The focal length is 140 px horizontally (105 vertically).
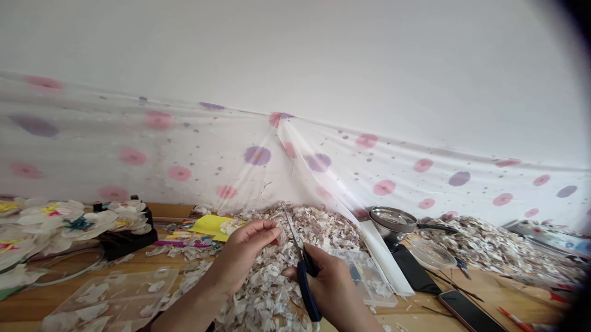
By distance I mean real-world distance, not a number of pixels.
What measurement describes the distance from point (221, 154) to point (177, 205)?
1.039 ft

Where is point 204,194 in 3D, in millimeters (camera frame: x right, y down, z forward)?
(-359, 141, 558)

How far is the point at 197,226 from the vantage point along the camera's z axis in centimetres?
47.5

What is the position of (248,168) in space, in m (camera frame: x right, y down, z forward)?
(-0.177, 0.006, 0.523)

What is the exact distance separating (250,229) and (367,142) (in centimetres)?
50.5

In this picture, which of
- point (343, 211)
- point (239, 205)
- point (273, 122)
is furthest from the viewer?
point (239, 205)

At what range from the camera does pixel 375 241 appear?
49.9 cm

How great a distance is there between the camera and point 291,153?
0.504 metres

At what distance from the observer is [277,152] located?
504mm

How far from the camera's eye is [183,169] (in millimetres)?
511

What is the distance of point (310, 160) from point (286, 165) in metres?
0.088

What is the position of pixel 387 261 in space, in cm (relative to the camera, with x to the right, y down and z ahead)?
(26.6, 37.3, 43.0)

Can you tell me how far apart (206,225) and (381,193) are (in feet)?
2.220

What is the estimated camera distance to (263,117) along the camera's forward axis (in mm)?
461

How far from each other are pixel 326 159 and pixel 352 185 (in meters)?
0.190

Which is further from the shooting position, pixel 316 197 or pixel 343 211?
pixel 316 197

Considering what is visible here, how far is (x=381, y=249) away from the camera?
47.2 centimetres

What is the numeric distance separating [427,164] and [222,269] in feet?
2.478

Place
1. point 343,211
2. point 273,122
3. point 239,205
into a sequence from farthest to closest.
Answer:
point 239,205 → point 343,211 → point 273,122

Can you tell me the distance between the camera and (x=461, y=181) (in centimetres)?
63.9

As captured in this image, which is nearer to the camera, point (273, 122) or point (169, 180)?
point (273, 122)

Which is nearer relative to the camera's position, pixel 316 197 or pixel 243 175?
pixel 243 175

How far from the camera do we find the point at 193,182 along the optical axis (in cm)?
53.5
